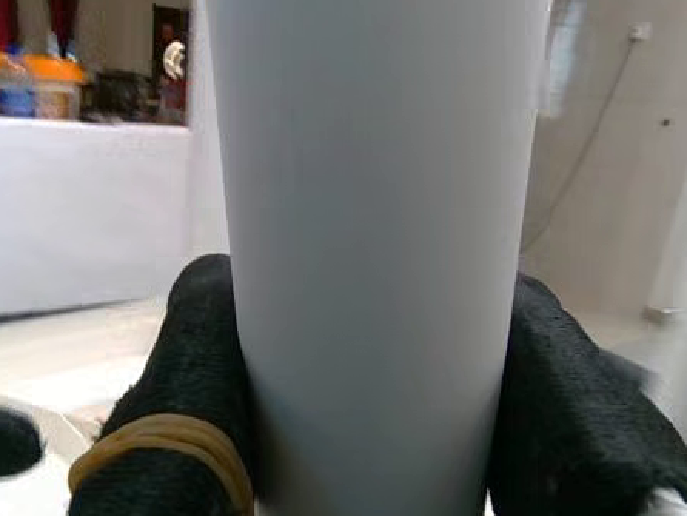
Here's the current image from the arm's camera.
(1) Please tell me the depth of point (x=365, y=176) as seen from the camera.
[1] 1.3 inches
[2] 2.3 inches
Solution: [2]
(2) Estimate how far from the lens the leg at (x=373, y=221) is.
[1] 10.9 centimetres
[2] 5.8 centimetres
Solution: [2]
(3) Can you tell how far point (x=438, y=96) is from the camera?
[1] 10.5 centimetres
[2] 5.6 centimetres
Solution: [2]
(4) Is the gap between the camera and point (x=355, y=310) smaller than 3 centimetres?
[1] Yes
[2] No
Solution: [2]
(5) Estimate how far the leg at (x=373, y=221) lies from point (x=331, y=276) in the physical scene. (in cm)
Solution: 0.7 centimetres.
